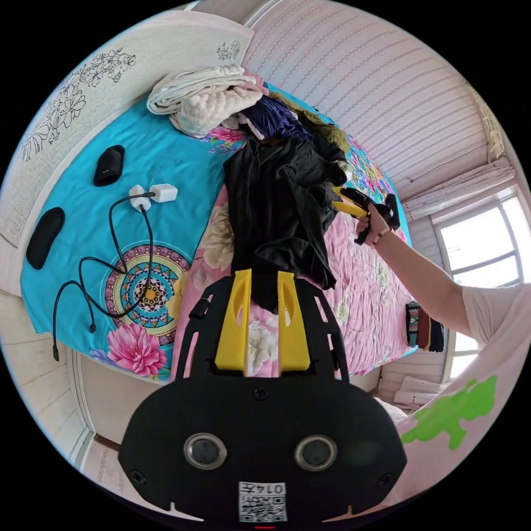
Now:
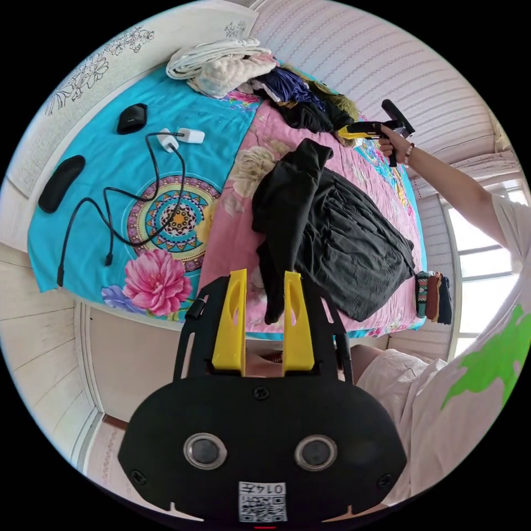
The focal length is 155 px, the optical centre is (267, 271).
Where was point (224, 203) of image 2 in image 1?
[193, 278]
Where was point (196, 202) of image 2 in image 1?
[166, 276]
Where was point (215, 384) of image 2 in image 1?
on the gripper
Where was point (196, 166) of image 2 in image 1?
[167, 231]
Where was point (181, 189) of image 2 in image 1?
[151, 261]
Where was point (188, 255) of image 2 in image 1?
[161, 331]
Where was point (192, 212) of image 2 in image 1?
[162, 287]
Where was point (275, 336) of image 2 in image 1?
hidden
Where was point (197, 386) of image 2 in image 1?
on the gripper
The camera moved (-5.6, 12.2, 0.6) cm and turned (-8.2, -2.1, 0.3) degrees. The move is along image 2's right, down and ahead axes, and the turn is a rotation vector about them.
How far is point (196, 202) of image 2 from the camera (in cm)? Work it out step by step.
In image 1: (166, 276)
Lens distortion: too large to triangulate
Depth ≈ 30.7 cm
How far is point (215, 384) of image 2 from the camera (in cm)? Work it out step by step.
In image 1: it moves with the camera, so can't triangulate
Depth ≈ 4.8 cm
